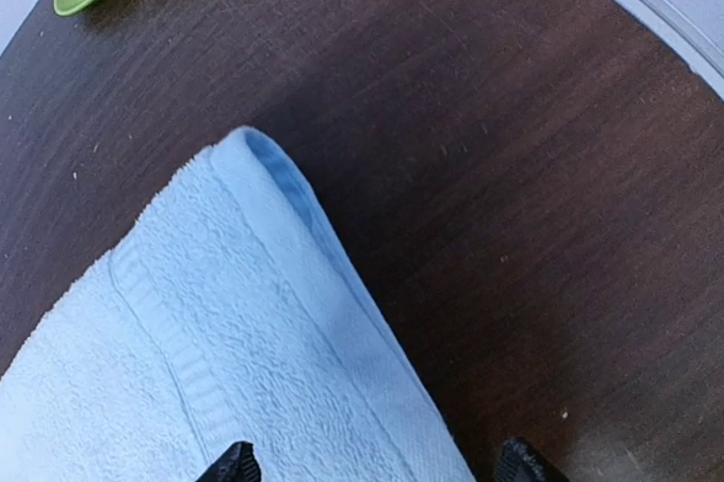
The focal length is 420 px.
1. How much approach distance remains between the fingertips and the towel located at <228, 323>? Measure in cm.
4.5 cm
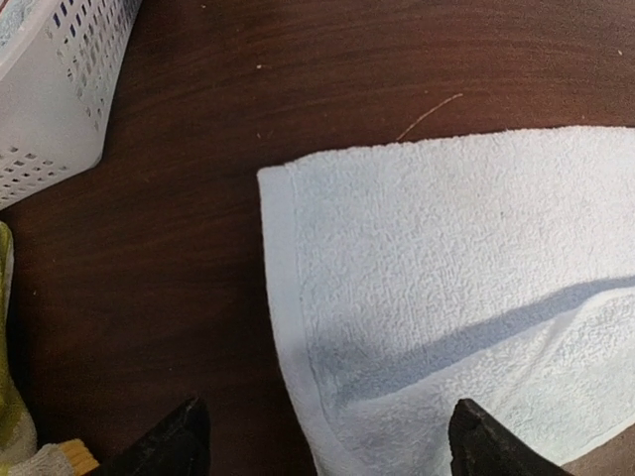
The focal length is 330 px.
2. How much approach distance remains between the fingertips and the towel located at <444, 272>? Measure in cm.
5.4 cm
